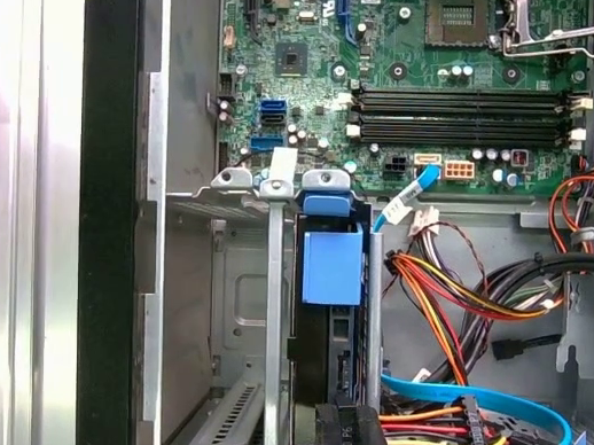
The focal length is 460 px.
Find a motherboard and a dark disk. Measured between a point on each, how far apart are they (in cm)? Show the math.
Motherboard: pixel (374, 71), depth ≈ 30.2 cm
Dark disk: pixel (397, 71), depth ≈ 30.1 cm
Difference across the image ≈ 1.5 cm
Depth difference = 30.2 − 30.1 = 0.1 cm
Total distance = √(difference across the image² + depth difference²) = √(1.5² + 0.1²) = 1.5 cm
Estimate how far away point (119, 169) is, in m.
0.150
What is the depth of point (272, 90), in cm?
30.3
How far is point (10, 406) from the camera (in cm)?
33.3
